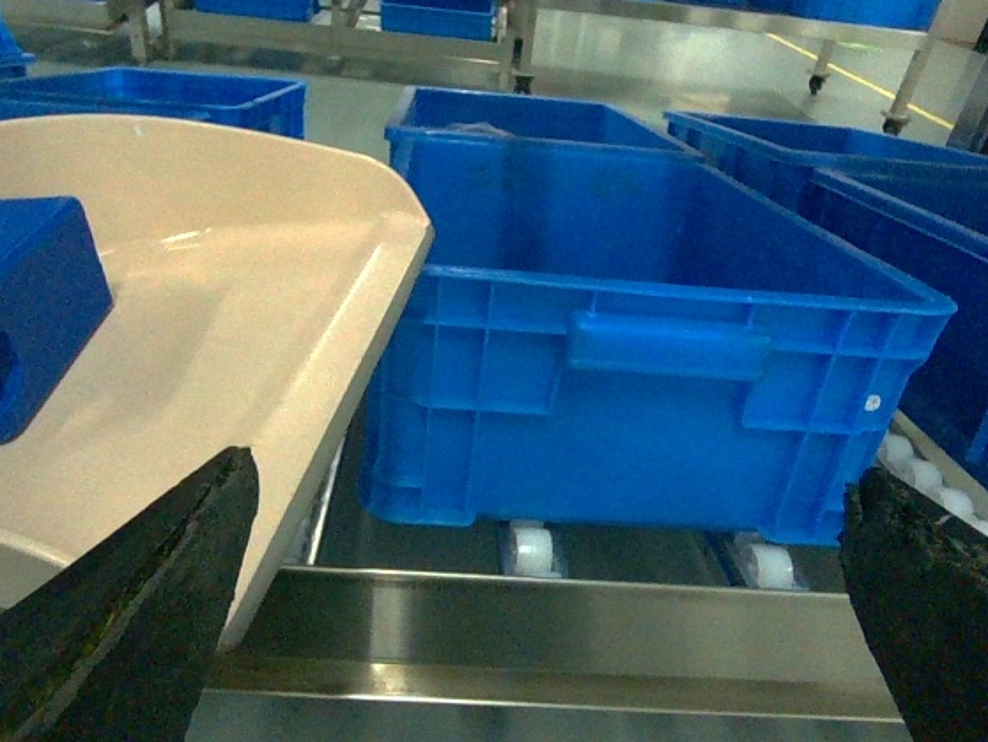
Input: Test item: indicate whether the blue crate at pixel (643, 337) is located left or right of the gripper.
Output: right
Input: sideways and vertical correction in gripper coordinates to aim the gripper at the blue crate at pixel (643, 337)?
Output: 3.2 in to the right, 4.5 in down
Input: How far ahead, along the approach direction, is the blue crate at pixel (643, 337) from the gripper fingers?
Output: about 9.4 in
